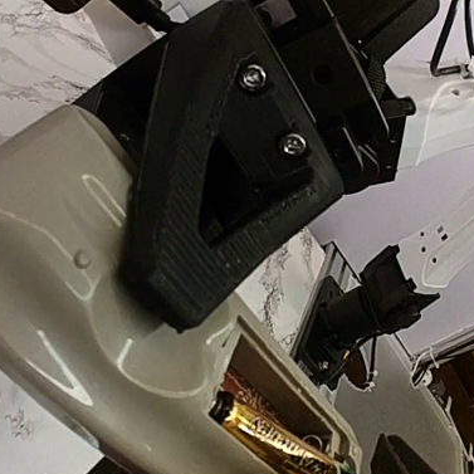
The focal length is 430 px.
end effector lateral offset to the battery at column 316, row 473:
right: 0.5 in
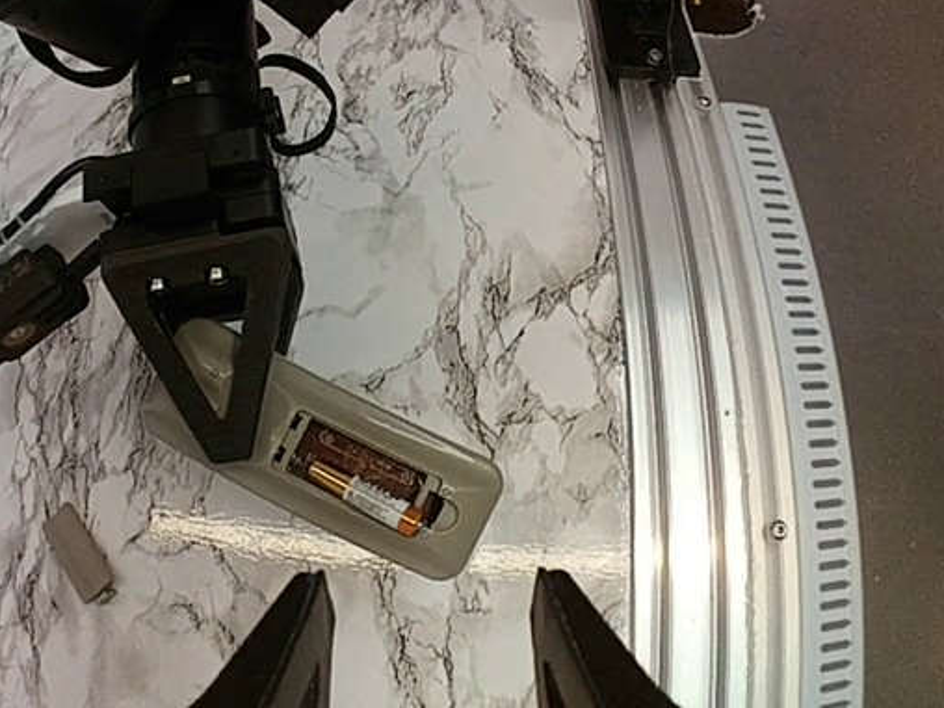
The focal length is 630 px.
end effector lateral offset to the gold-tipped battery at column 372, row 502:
left: 0.7 in
